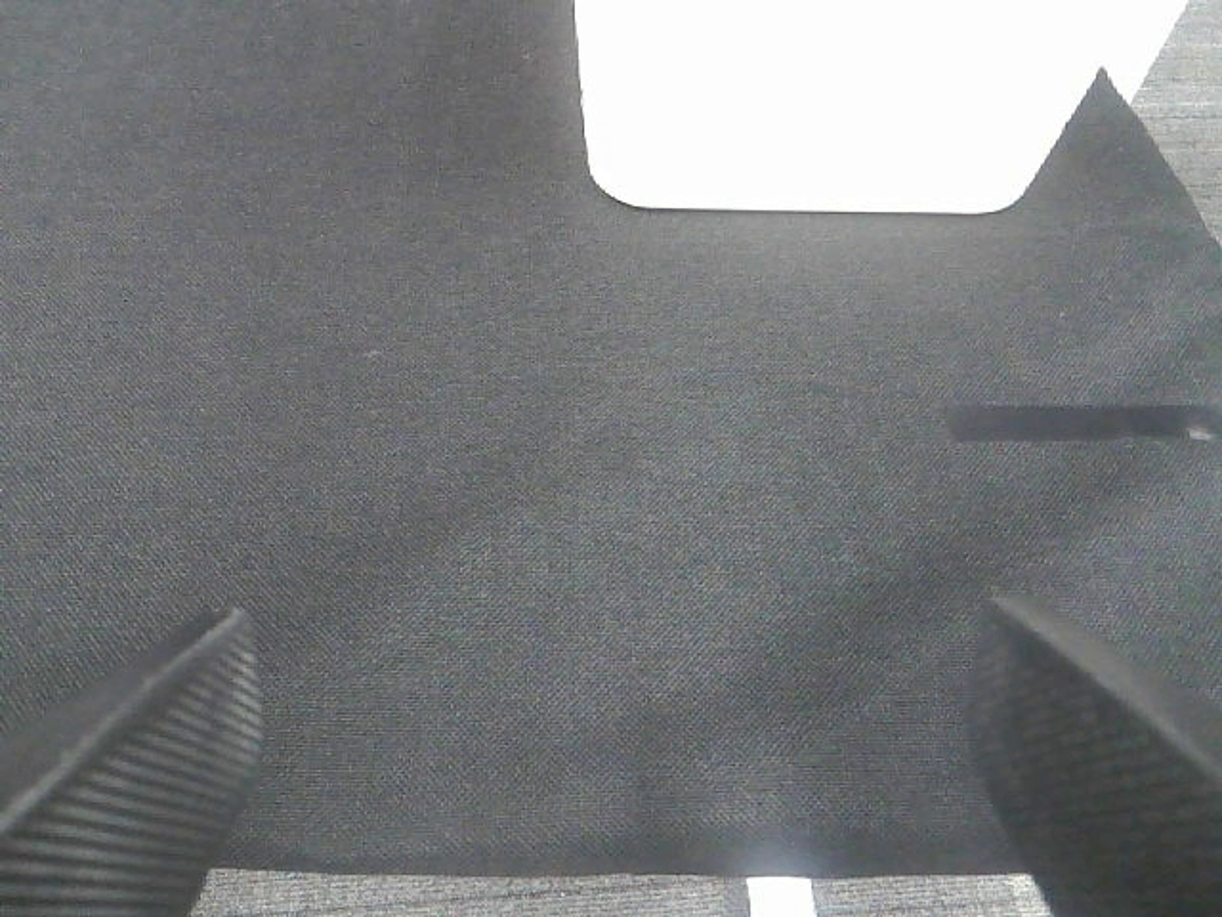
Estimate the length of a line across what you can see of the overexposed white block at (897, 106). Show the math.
Actual size ≈ 20.3 cm
Opposite edges: (581, 106), (1075, 106)
Size in pixels = 1075 - 581 = 494 px
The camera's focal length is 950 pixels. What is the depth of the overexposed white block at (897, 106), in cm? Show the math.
Distance from the camera = focal length * actual size / size in pixels = 950 * 20.3 / 494 = 39.0 cm
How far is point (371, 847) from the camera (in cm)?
30.2
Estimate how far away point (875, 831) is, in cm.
30.5
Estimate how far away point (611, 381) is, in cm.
40.0
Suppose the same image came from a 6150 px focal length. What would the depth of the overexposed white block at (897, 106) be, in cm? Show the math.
Distance from the camera = focal length * actual size / size in pixels = 6150 * 20.3 / 494 = 252.7 cm
